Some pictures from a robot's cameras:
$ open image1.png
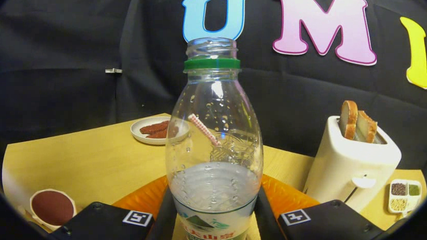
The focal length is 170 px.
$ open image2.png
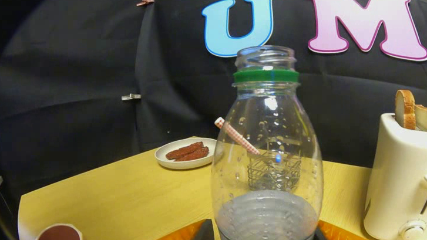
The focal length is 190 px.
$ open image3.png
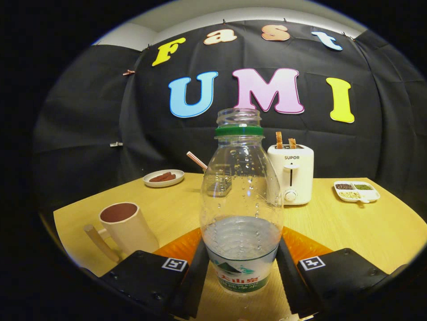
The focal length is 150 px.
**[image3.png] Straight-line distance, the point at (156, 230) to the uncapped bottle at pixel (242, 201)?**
29.0 cm

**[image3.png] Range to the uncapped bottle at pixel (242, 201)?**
8.7 cm

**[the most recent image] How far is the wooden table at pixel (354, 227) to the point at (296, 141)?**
49.6 cm

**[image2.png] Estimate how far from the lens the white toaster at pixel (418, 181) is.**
9.2 cm

